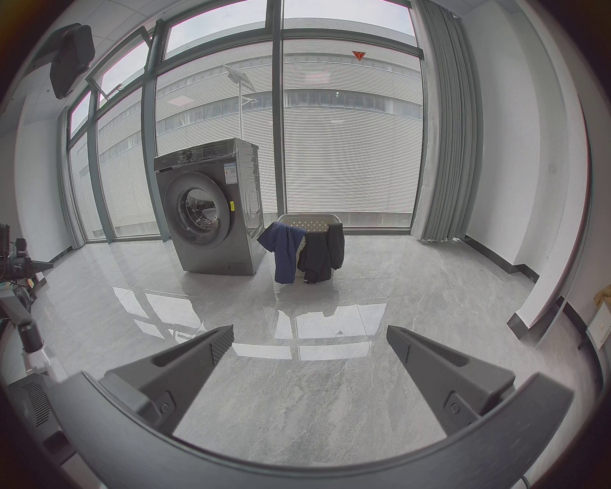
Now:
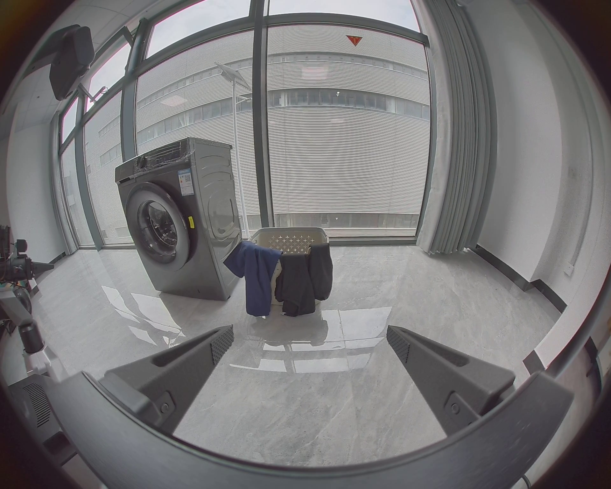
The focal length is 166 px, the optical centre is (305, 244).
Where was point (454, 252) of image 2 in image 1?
[445, 241]
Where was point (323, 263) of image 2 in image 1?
[338, 238]
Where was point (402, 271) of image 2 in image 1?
[398, 253]
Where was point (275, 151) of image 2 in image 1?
[290, 151]
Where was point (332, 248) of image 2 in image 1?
hidden
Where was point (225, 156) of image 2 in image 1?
[252, 153]
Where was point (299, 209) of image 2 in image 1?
[309, 202]
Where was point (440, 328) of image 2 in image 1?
[431, 293]
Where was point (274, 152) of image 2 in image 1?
[289, 153]
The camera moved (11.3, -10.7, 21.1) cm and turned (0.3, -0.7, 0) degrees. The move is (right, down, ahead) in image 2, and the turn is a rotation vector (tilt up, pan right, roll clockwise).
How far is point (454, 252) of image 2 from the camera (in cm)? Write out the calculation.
Match in image 1: (445, 241)
Lens distortion: too large to triangulate
Depth by eye: about 127.7 cm
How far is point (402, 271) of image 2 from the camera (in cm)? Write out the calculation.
Match in image 1: (398, 253)
Lens distortion: too large to triangulate
Depth by eye: about 107.8 cm
